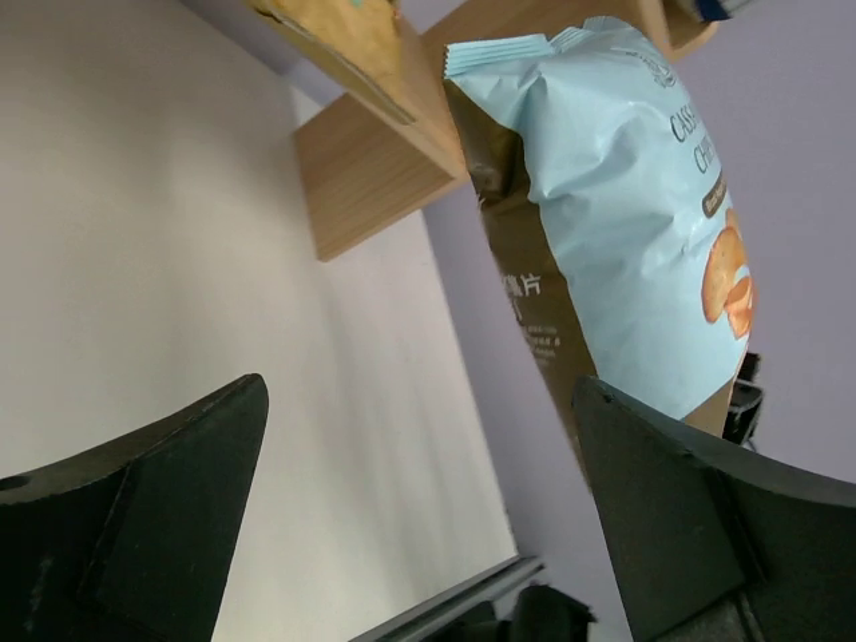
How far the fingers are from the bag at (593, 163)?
4.3 inches

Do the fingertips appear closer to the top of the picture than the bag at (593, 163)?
no

